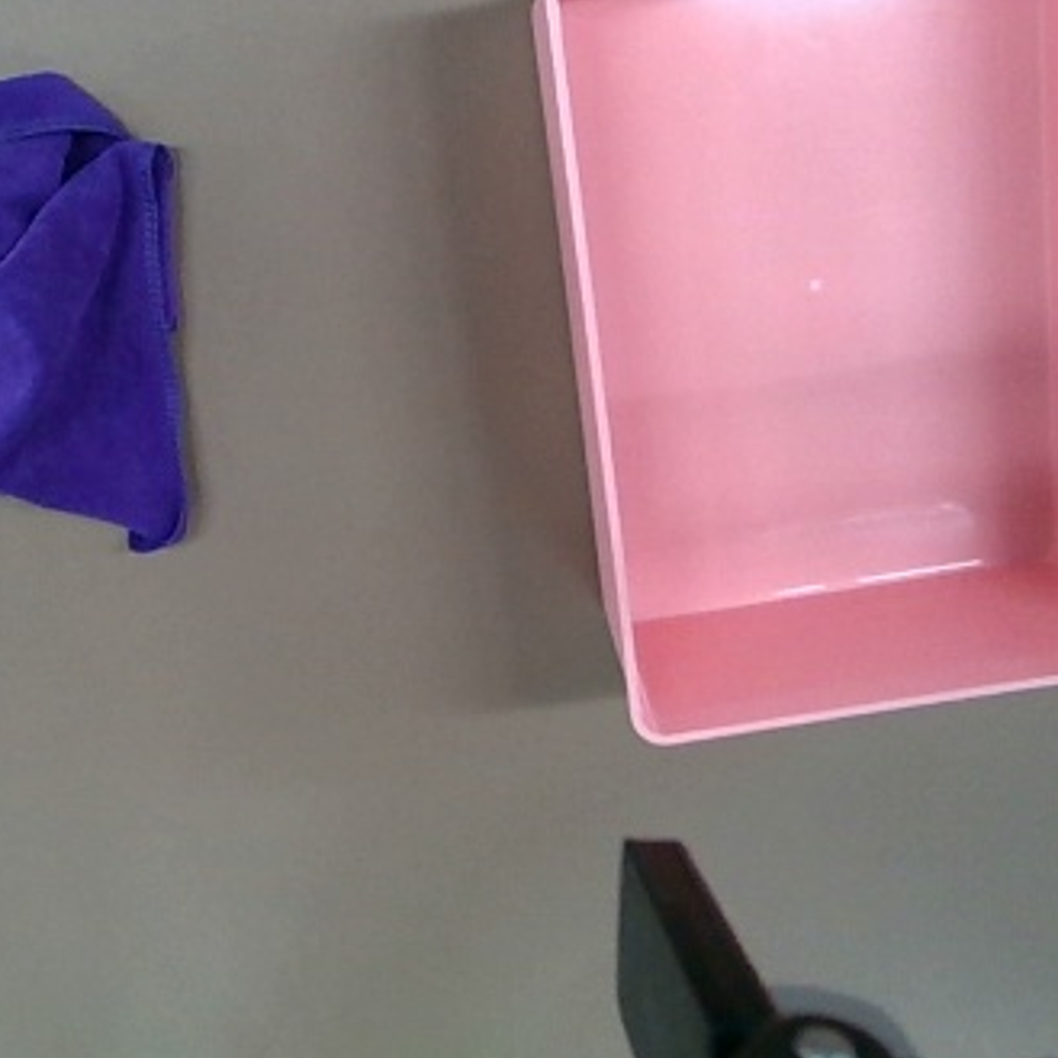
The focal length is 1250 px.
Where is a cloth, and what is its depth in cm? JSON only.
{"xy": [14, 262], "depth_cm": 51.5}
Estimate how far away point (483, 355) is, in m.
0.580
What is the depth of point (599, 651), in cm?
61.6
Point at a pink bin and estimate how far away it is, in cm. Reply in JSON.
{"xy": [889, 139], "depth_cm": 55.4}
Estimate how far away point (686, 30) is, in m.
0.543
